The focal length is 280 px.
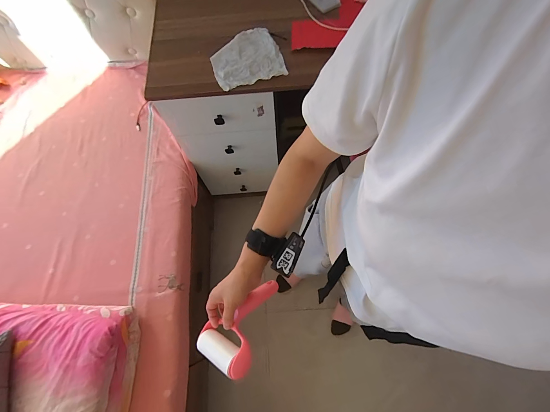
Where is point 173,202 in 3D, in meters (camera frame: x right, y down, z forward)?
(-0.376, -0.013, 1.023)

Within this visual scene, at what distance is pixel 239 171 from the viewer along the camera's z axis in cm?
117.3

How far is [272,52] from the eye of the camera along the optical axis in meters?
0.79

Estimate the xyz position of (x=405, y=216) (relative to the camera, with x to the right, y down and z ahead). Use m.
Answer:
(0.114, 0.009, 0.240)

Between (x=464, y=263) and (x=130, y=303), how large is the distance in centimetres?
95.2

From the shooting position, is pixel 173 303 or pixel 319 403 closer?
pixel 173 303

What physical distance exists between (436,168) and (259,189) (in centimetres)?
118.0

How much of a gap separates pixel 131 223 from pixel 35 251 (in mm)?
350

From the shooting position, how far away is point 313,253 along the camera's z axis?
0.61m

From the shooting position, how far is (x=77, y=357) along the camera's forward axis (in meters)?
0.68

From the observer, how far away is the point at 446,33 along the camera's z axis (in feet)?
0.56

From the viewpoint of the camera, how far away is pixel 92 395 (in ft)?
2.22

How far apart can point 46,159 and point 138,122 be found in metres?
0.38

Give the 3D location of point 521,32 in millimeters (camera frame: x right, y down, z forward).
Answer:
(133, -94, 148)

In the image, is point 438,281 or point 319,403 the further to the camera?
point 319,403

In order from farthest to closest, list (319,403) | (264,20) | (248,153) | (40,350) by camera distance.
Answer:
(319,403) > (248,153) > (264,20) > (40,350)

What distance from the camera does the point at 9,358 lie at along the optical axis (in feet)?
2.27

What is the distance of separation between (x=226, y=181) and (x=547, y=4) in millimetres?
1156

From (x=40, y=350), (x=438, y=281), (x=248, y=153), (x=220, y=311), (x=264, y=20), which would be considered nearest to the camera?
(x=438, y=281)

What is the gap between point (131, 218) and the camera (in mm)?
1020

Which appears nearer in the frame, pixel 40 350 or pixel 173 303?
pixel 40 350

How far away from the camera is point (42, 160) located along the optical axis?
1112 millimetres

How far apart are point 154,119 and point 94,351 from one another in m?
0.86
